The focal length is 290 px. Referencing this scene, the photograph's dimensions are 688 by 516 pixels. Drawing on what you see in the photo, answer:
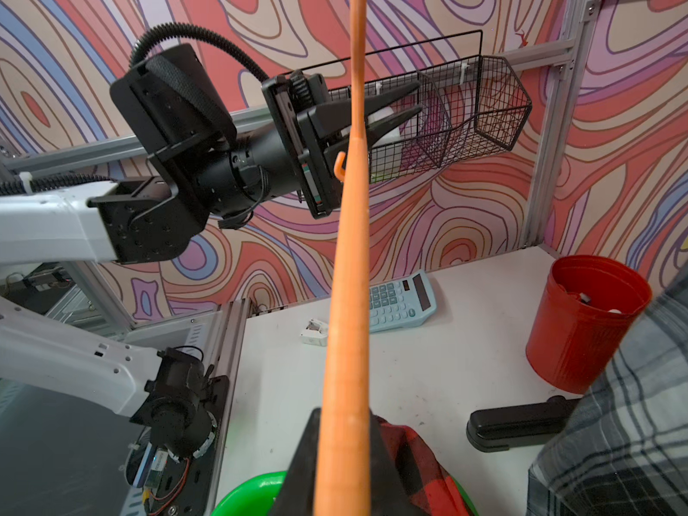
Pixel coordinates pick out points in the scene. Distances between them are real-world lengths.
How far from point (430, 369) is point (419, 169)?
1.100ft

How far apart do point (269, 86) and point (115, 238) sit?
6.64 inches

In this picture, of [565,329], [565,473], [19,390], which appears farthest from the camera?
[19,390]

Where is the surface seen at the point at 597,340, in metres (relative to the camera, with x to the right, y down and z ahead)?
(0.322, 0.098, 0.366)

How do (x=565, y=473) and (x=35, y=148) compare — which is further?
(x=35, y=148)

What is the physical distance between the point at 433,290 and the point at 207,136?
0.52 metres

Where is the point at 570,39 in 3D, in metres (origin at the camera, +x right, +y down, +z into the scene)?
(0.408, -0.365, 0.517)

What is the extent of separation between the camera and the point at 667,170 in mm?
455

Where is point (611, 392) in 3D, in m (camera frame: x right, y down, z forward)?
(0.154, 0.072, 0.166)

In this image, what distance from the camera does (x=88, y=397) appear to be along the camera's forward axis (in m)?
0.34

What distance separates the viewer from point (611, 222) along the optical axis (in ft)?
1.82

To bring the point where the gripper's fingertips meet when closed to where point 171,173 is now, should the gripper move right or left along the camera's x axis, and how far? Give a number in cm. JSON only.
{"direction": "left", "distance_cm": 13.8}

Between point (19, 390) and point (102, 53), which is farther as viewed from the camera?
point (19, 390)

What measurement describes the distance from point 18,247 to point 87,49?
39.3 cm

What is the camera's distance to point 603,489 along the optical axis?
0.541 ft

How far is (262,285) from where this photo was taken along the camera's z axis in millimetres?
703

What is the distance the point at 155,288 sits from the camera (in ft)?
2.18

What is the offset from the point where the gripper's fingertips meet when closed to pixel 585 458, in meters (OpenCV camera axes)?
(0.150, 0.066, 0.084)

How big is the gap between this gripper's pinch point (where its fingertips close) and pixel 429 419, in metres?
0.39

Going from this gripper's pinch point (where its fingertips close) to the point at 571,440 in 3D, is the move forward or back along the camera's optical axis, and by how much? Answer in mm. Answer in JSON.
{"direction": "forward", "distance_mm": 98}

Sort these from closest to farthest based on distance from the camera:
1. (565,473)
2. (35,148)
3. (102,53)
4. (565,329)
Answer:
(565,473) < (565,329) < (102,53) < (35,148)

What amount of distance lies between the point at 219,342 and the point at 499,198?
2.297 ft

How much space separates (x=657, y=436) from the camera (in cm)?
13.9

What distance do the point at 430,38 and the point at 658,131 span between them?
0.39 m

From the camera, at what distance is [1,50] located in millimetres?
430

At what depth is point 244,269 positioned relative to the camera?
678mm
